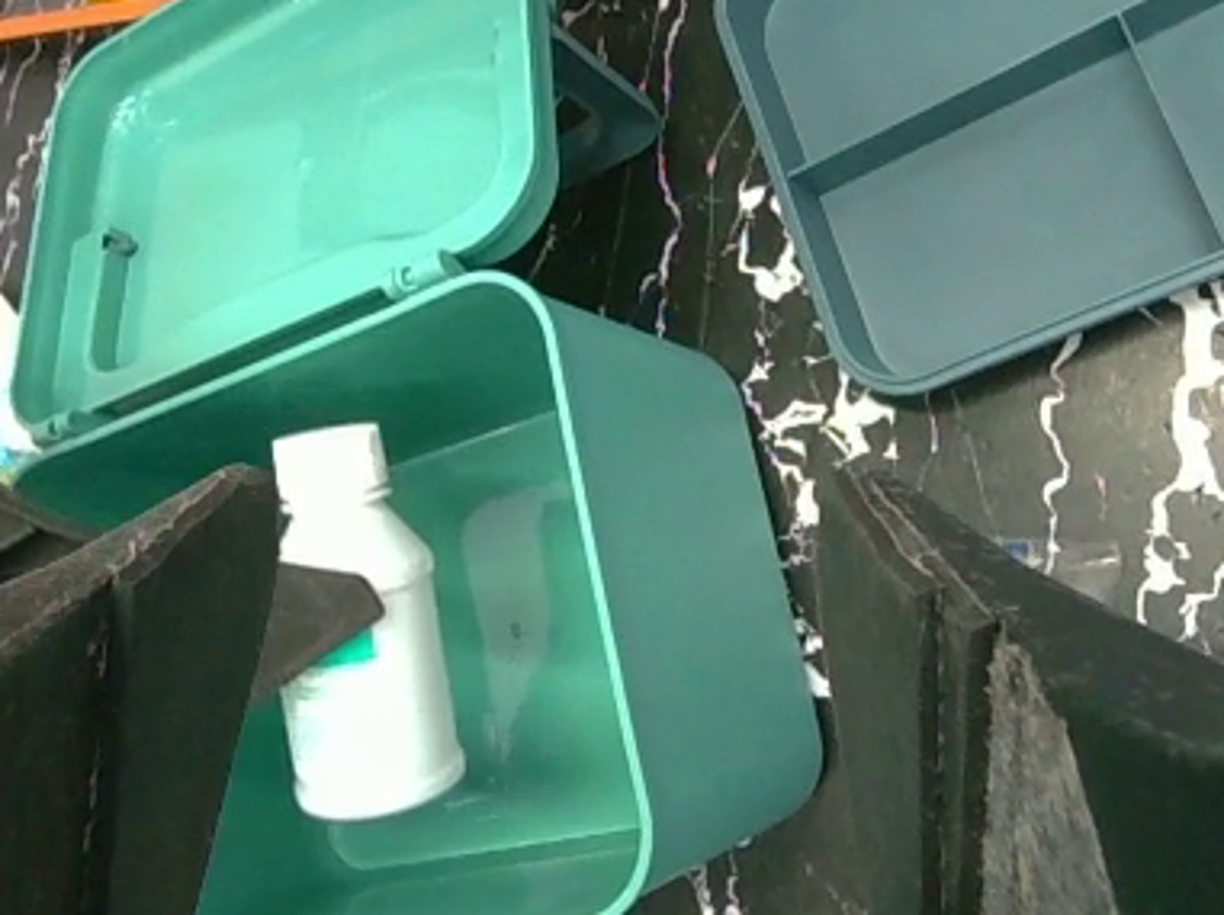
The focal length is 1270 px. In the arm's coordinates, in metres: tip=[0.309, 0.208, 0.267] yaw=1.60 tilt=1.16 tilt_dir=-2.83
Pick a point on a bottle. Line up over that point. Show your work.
Bottle: pixel (361, 675)
Going straight down, the gripper lands at: (1038, 554)
Offset right in the image: about -0.141 m
Offset up in the image: about -0.032 m
Image right, in the arm's axes = (cos(yaw), sin(yaw)) = (cos(1.60), sin(1.60)) = (-0.029, 1.000)
Image up, in the arm's axes = (-sin(yaw), cos(yaw)) = (-1.000, -0.029)
Move = offset right * image right + offset up * image up = -0.141 * (-0.029, 1.000) + (-0.032) * (-1.000, -0.029) = (0.036, -0.140) m
New position = tip + move = (0.309, 0.208) + (0.036, -0.140) = (0.345, 0.068) m
Distance to move = sqrt(0.036^2 + (-0.140)^2) = 0.145 m
Already lined up (within 0.02 m)? 0.145 >= 0.02, so no
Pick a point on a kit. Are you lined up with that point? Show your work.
Kit: pixel (692, 595)
Going straight down, the gripper lands at: (1038, 554)
Offset right in the image: about -0.070 m
Offset up in the image: about -0.012 m
Image right, in the arm's axes = (cos(yaw), sin(yaw)) = (cos(1.60), sin(1.60)) = (-0.029, 1.000)
Image up, in the arm's axes = (-sin(yaw), cos(yaw)) = (-1.000, -0.029)
Move = offset right * image right + offset up * image up = -0.070 * (-0.029, 1.000) + (-0.012) * (-1.000, -0.029) = (0.014, -0.070) m
New position = tip + move = (0.309, 0.208) + (0.014, -0.070) = (0.323, 0.138) m
Distance to move = sqrt(0.014^2 + (-0.070)^2) = 0.071 m
Lined up (within 0.02 m)? 0.071 >= 0.02, so no
